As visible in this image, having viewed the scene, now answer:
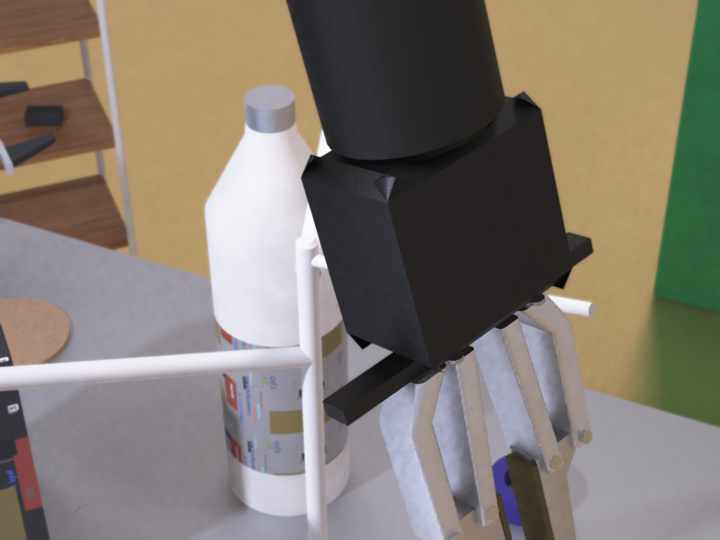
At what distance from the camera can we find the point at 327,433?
36.66 inches

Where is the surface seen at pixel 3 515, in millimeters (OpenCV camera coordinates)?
(-215, 148, 828)

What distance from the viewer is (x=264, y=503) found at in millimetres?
959

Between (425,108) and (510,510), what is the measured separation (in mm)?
640

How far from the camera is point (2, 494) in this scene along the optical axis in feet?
2.685

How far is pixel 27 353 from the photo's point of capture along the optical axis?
110.0cm

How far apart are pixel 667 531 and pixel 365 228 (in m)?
0.649

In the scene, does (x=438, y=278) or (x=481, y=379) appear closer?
(x=438, y=278)

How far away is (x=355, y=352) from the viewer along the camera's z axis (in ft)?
3.624

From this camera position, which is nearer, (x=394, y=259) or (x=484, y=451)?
(x=394, y=259)

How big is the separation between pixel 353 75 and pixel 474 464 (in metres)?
0.131

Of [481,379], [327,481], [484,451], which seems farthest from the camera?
[481,379]

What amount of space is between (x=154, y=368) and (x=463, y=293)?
278 mm

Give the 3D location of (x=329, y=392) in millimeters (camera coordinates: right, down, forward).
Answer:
(-20, 82, 912)

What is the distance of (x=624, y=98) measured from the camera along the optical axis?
3.315 metres

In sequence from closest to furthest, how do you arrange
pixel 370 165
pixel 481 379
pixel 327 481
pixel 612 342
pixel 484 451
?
1. pixel 370 165
2. pixel 484 451
3. pixel 327 481
4. pixel 481 379
5. pixel 612 342

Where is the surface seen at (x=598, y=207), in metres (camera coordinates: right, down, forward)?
(0.511, -0.133, 2.940)

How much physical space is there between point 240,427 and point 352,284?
1.817 ft

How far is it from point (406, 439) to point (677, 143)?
7.142 feet

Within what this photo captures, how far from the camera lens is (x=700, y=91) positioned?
7.890ft

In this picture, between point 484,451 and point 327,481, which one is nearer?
point 484,451

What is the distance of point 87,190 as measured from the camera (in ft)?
7.585

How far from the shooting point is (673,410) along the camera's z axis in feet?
7.972
